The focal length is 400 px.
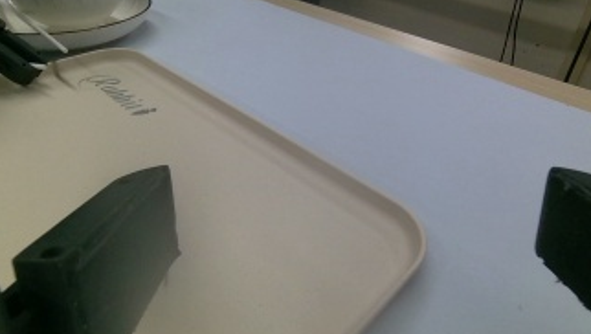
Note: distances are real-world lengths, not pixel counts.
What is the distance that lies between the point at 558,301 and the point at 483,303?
0.040 m

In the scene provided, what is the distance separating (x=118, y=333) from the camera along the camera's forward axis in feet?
0.230

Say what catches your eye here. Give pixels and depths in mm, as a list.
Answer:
- tray (234, 202): 253 mm

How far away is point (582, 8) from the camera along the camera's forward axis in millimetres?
1168

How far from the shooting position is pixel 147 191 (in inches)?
3.07

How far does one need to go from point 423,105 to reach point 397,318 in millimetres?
216

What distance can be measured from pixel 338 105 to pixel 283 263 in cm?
17.9

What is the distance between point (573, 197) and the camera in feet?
0.252

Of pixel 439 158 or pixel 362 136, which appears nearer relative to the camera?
pixel 439 158

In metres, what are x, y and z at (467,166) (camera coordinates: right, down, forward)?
(0.126, -0.001, 0.285)

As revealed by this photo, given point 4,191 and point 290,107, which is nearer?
point 4,191

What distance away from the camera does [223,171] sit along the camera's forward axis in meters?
0.276

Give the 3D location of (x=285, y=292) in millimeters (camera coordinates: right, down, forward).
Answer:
(-5, 63, 202)

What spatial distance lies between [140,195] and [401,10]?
1.642 metres

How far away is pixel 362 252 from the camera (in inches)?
8.68

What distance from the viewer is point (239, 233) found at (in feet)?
0.762

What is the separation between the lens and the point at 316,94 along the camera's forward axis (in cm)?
36.8

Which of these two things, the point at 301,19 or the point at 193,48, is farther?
the point at 301,19
